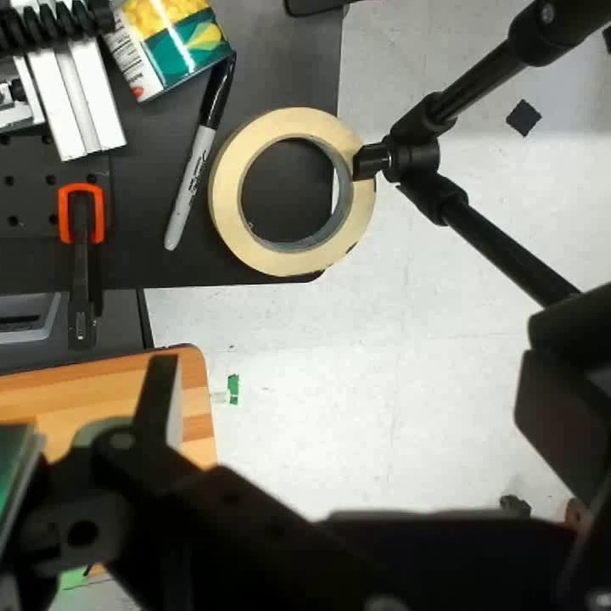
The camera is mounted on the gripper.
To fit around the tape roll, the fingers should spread 10 centimetres.
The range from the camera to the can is 35 centimetres.
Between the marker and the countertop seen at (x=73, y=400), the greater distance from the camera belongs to the countertop.
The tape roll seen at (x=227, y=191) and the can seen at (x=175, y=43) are 9 centimetres apart.
